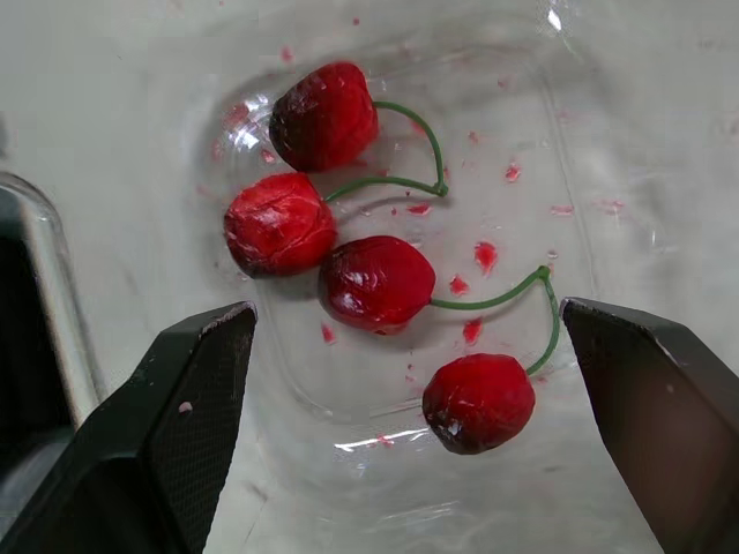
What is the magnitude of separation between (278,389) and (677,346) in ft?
0.35

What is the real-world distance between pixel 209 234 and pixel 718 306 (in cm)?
15.0

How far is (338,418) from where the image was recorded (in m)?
0.14

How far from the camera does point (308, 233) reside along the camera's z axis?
0.411 ft

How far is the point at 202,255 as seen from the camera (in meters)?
0.14

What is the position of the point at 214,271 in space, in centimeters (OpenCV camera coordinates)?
(-4.8, -0.2, 13.9)

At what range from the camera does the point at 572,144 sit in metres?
0.13

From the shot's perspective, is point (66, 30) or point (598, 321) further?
point (66, 30)

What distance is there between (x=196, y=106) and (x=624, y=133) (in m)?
0.13

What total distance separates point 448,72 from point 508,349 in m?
0.08

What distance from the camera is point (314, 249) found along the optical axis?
0.13 m

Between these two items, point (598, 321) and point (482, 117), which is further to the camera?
point (482, 117)

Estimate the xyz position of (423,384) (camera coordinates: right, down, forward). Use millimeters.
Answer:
(16, 32, 136)

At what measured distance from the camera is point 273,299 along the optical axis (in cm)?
13.9

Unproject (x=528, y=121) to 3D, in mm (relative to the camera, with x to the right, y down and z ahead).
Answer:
(46, -46, 133)

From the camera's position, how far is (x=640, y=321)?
76mm

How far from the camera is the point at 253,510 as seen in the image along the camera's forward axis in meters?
0.14

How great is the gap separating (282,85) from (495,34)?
2.55 inches

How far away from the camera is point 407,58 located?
0.438 feet
